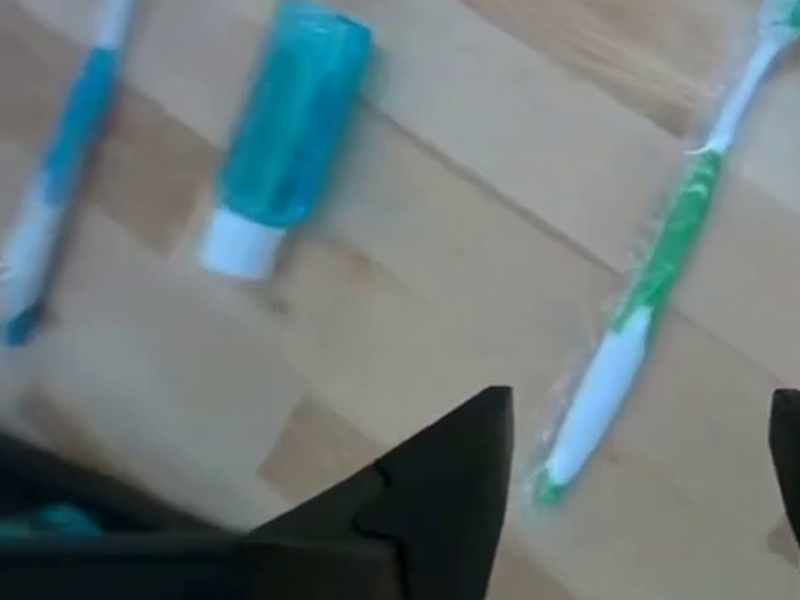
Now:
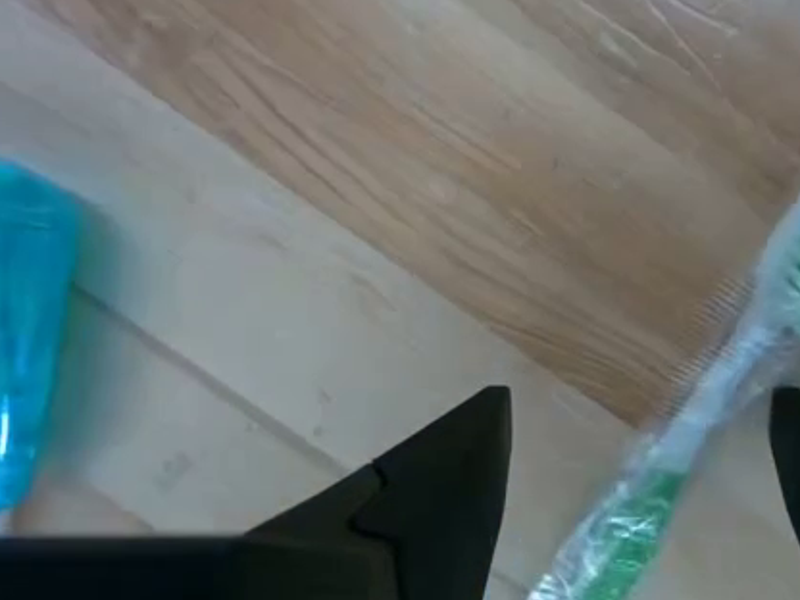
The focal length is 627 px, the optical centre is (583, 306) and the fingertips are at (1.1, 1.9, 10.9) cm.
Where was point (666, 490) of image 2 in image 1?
[711, 163]
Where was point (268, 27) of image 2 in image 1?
out of view
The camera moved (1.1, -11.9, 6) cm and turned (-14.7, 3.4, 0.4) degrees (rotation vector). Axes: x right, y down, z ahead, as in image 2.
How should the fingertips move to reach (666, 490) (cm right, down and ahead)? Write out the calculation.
Match in image 1: (711, 163)
Lens distortion: small
Corrected for the turn = (711, 163) rotated by (14.7, -3.4, -0.4) degrees = (681, -19)
Disparity in y = -19 − 490 = -509 px
Pixels from centre = -19 − 306 = -325 px
Depth = (focal length × move down − pixels from centre × move ahead) ÷ disparity = (627 × (-11.9) − (-325) × 6) ÷ (-509) = (-7461.3 − (-1950)) ÷ (-509) = -5511.3 ÷ (-509) = 10.8 cm
Right of the camera = (x − centre x) × depth ÷ focal length = (666 − 583) × 10.8 ÷ 627 = 1.4 cm
Down from the camera = (y − centre y) × depth ÷ focal length = (490 − 306) × 10.8 ÷ 627 = 3.2 cm
Offset = (right, down, depth) − fingertips = (1.4, 3.2, 10.8) − (1.1, 1.9, 10.9) = (0.3, 1.3, -0.1) cm
Between the fingers? maybe
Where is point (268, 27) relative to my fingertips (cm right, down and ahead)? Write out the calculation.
Match in image 1: out of view, so can't triangulate
Depth ≈ 10.2 cm
Right of the camera = (x − centre x) × depth ÷ focal length = (268 − 583) × 10.2 ÷ 627 = -5.1 cm
Down from the camera = (y − centre y) × depth ÷ focal length = (27 − 306) × 10.2 ÷ 627 = -4.5 cm
Offset = (right, down, depth) − fingertips = (-5.1, -4.5, 10.2) − (1.1, 1.9, 10.9) = (-6.2, -6.4, -0.7) cm
Between the fingers? no
